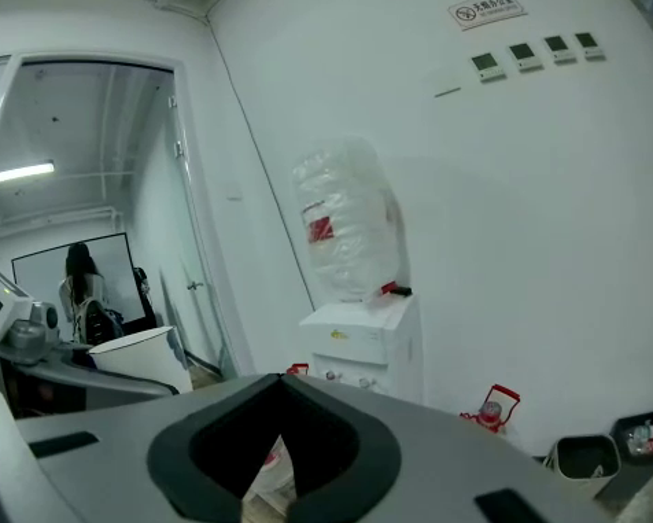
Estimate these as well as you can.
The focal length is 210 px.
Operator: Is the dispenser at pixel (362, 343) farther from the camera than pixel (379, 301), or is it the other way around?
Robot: pixel (379, 301)
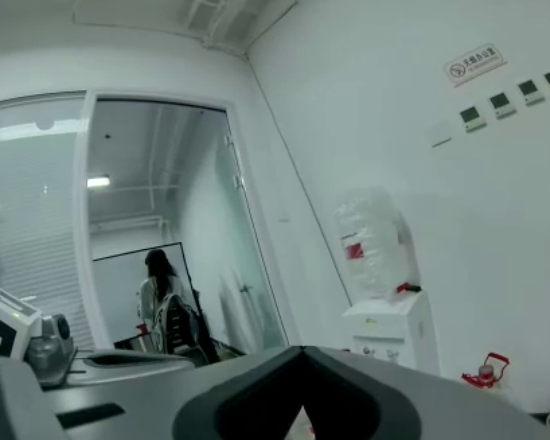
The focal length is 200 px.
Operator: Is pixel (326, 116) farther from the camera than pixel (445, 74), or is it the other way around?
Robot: pixel (326, 116)
